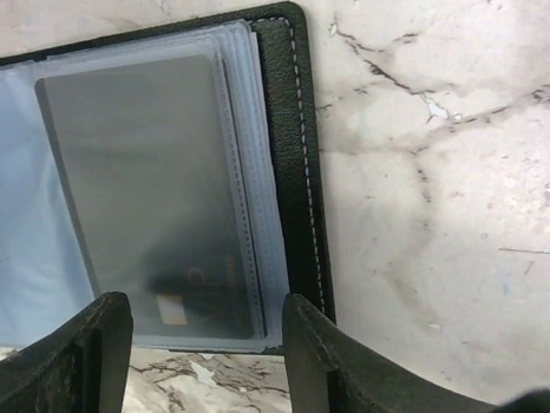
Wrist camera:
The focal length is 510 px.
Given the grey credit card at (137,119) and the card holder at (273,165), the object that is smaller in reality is the grey credit card.
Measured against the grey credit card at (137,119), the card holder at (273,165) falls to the right in the image.
